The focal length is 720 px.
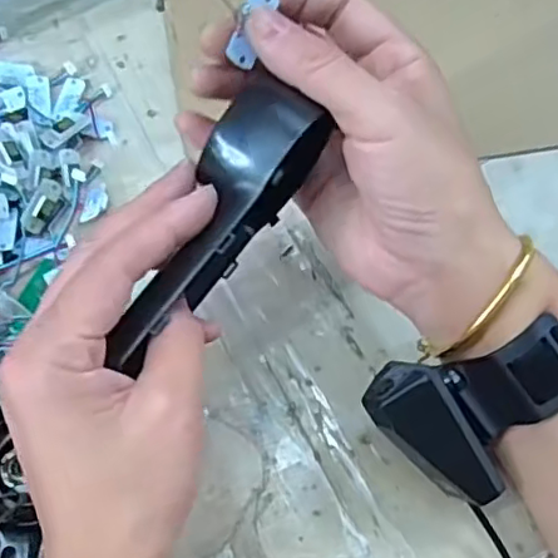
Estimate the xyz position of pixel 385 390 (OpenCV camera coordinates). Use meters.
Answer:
(0.045, 0.047, 0.295)

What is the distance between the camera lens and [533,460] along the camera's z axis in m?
0.302

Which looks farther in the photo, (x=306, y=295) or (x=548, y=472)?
(x=306, y=295)

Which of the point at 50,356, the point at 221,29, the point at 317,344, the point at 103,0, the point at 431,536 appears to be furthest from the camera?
the point at 103,0

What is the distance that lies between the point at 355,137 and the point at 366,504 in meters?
0.178

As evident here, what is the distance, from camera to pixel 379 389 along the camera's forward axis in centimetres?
29.8

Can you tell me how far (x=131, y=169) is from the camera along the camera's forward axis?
42.1 cm

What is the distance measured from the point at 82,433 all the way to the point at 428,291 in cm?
14.7

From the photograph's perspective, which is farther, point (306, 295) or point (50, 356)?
point (306, 295)

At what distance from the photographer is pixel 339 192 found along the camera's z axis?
1.027 ft

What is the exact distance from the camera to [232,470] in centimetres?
35.2

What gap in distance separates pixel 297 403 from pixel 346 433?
29 mm

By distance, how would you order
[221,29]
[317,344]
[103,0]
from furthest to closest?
[103,0] > [317,344] > [221,29]

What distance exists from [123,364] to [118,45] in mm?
267

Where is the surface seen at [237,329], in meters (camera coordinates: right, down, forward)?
(-0.022, 0.028, 0.383)

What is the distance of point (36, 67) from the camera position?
44.8cm

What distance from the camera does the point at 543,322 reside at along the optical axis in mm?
287

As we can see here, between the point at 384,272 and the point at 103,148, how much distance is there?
0.675 feet

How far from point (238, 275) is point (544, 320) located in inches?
6.59

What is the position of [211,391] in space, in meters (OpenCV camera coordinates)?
(-0.035, 0.059, 0.368)

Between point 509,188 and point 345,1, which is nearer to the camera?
point 345,1

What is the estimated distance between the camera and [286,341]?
0.377m

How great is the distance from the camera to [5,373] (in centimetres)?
23.4
